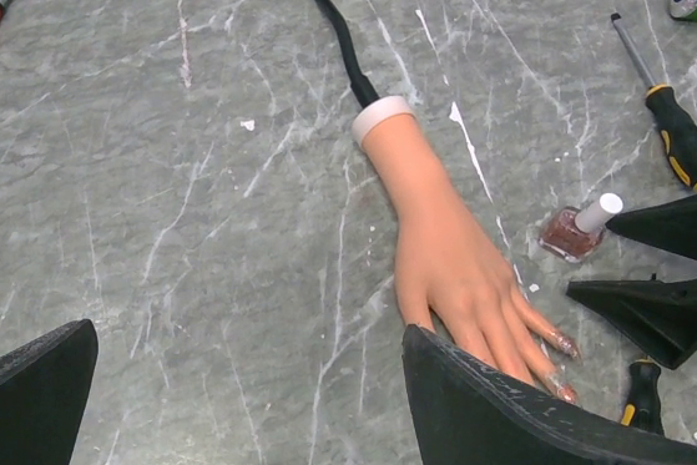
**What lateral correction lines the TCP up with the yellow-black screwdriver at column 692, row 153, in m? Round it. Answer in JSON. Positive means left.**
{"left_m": -0.34}

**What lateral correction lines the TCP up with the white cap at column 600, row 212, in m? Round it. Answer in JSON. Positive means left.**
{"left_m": -0.23}

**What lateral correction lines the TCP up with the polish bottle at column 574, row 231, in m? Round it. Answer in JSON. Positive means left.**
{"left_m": -0.22}

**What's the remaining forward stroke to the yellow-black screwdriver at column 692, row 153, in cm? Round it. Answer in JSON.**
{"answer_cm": 26}

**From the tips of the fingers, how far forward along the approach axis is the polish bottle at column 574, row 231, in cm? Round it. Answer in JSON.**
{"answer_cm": 19}

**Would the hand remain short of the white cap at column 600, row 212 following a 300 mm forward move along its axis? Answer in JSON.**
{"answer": false}

